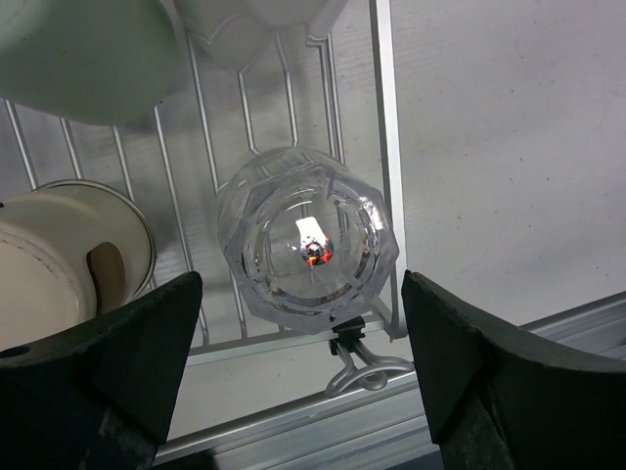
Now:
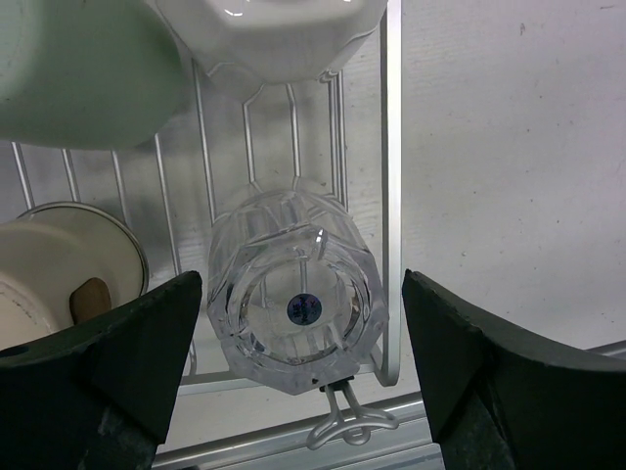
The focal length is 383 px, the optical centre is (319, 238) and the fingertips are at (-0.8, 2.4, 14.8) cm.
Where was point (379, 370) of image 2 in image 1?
[388, 324]
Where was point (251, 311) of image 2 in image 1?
[266, 253]
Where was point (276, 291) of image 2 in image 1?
[288, 232]
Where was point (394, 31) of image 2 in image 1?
out of view
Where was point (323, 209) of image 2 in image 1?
[326, 157]
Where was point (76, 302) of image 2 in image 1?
[93, 259]
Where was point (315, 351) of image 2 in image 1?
[329, 291]
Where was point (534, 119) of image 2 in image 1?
[517, 80]
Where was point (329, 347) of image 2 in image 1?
[342, 287]
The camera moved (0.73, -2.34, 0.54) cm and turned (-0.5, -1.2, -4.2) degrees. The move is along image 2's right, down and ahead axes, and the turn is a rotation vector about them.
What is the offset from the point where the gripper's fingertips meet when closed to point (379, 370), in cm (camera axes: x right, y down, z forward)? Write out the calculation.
In image 1: (388, 324)
Lens distortion: small
Without the rotation = (388, 324) rotated by (0.5, 1.2, 4.2) degrees = (390, 326)
Parallax in y = 326 - 370 = -44 px
Pixels from centre = 326 - 238 = 88 px
Depth = (focal length * move down - pixels from centre * move ahead) / parallax = (383 * (-2.34) - 88 * 0.54) / (-44) = (-896.22 - 47.52) / (-44) = -943.74 / (-44) = 21.4 cm
Right of the camera = (x - centre x) * depth / focal length = (379 - 319) * 21.4 / 383 = 3.4 cm
Down from the camera = (y - centre y) * depth / focal length = (370 - 238) * 21.4 / 383 = 7.4 cm
From the fingertips = (right, down, depth) - fingertips = (3.4, 7.4, 21.4) - (-0.8, 2.4, 14.8) = (4.2, 5.0, 6.6) cm
Between the fingers? no
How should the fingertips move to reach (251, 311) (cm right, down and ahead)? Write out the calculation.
In image 1: (266, 253)
Lens distortion: small
Without the rotation = (266, 253) rotated by (0.5, 1.2, 4.2) degrees = (273, 246)
Parallax in y = 246 - 311 = -65 px
Pixels from centre = 246 - 238 = 8 px
Depth = (focal length * move down - pixels from centre * move ahead) / parallax = (383 * (-2.34) - 8 * 0.54) / (-65) = (-896.22 - 4.32) / (-65) = -900.54 / (-65) = 13.9 cm
Right of the camera = (x - centre x) * depth / focal length = (251 - 319) * 13.9 / 383 = -2.5 cm
Down from the camera = (y - centre y) * depth / focal length = (311 - 238) * 13.9 / 383 = 2.6 cm
From the fingertips = (right, down, depth) - fingertips = (-2.5, 2.6, 13.9) - (-0.8, 2.4, 14.8) = (-1.7, 0.2, -0.9) cm
Between the fingers? yes
